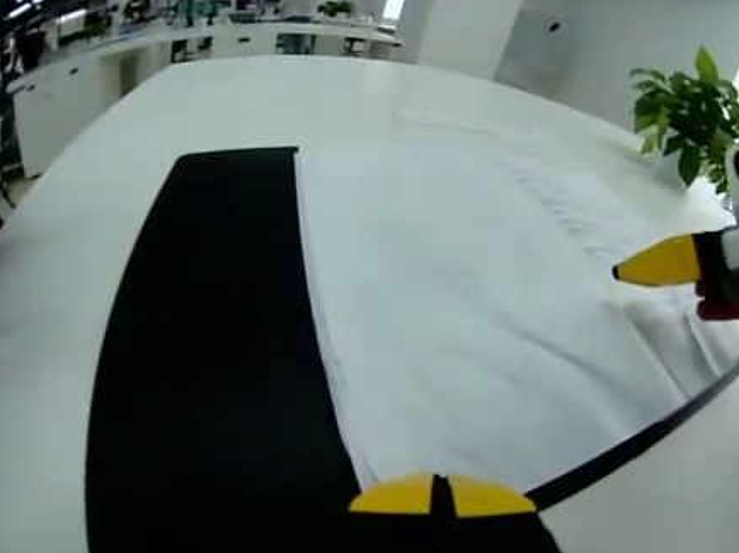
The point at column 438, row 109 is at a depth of 512 mm.
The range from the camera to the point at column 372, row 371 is 148 mm.
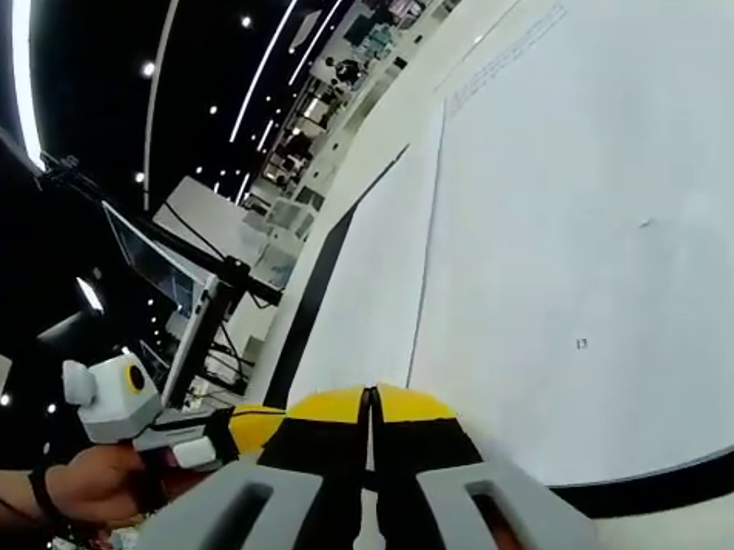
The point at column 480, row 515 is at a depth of 48 mm.
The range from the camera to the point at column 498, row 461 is 65 mm.
